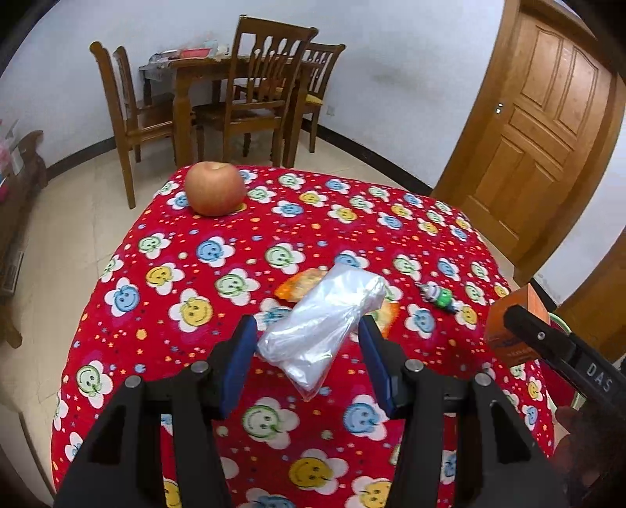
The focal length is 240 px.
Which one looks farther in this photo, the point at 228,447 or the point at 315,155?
the point at 315,155

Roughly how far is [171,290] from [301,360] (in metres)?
0.152

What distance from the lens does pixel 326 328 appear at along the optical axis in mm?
107

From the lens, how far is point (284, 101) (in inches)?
40.92

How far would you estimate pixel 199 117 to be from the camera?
101.2 cm

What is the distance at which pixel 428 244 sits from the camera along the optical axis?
1.029 ft

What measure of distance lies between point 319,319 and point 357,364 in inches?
3.94

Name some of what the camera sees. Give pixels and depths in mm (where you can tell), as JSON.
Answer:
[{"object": "crumpled clear plastic bag", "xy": [321, 324]}, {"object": "apple", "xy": [214, 188], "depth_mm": 246}, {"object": "orange snack wrapper", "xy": [299, 283], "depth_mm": 206}, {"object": "small green-and-white candy wrapper", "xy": [440, 297], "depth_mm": 228}]

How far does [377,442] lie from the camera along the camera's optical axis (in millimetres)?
135

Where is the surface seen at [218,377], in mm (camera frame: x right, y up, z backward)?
(-31, -41, -71)

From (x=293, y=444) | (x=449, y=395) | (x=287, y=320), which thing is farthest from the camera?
(x=293, y=444)

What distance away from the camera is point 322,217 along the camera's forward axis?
304mm

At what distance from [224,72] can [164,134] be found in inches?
15.93

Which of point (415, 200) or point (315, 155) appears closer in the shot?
point (415, 200)

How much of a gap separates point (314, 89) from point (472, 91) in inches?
43.81

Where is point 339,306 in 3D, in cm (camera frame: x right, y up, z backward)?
(1.4, -2.3, -11.3)

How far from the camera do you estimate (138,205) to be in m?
1.052

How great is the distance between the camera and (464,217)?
405mm
